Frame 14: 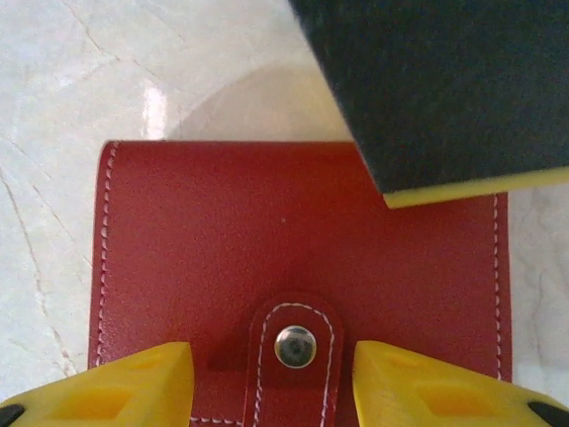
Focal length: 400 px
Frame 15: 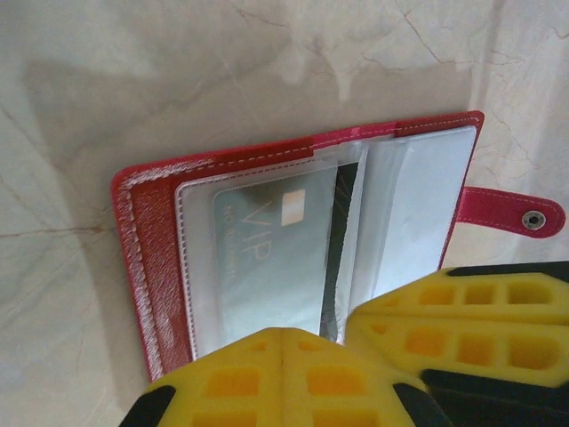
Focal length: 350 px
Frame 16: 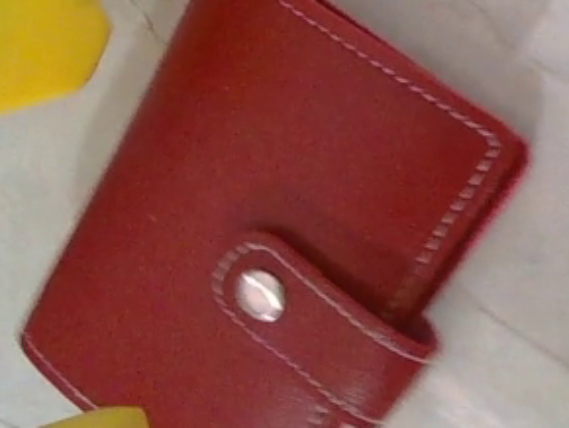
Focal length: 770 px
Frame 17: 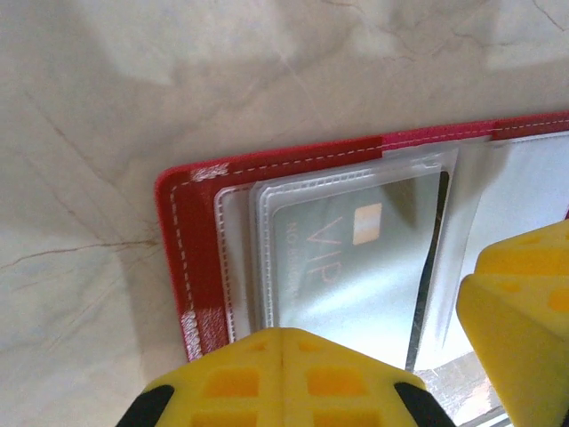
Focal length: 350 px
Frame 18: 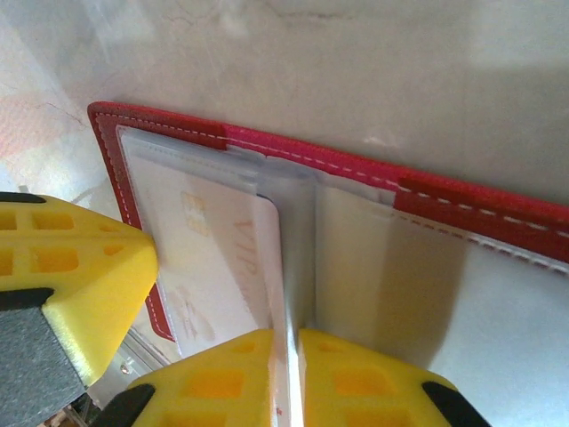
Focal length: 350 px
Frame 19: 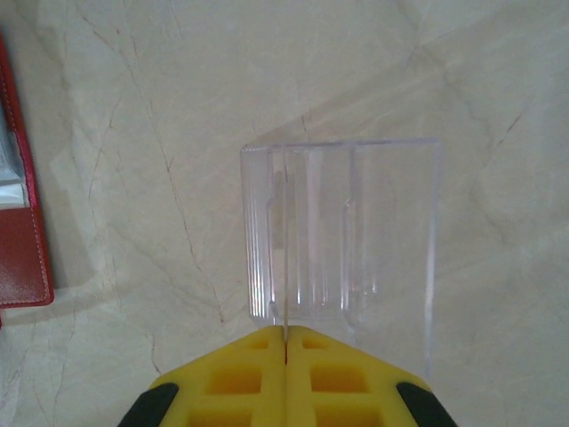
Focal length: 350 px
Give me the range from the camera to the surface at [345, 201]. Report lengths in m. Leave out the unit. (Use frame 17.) 0.094
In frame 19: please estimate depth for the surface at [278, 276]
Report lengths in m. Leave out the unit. 0.207
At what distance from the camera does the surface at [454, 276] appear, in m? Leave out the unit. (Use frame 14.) 0.097
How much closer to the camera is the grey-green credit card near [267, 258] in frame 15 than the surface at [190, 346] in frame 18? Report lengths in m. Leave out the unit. 0.021
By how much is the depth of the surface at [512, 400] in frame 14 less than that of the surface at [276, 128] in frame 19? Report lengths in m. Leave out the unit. 0.128
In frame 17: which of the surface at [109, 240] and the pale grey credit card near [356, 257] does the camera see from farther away pale grey credit card near [356, 257]
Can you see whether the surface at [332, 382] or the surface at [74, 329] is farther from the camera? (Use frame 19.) surface at [74, 329]
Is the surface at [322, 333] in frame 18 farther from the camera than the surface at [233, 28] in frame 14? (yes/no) no
